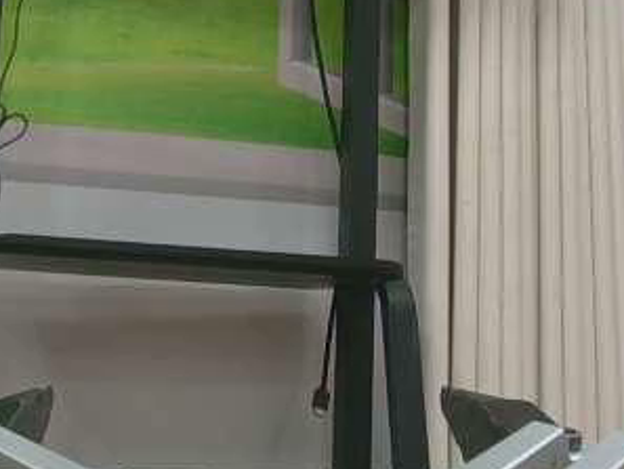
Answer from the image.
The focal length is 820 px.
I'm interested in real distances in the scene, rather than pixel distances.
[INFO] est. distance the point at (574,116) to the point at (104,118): 68.2 centimeters
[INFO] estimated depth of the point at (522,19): 123.8 centimeters
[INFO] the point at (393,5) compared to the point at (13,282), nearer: The point at (13,282)
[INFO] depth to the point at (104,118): 115.6 centimeters
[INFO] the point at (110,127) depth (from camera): 115.7 centimeters
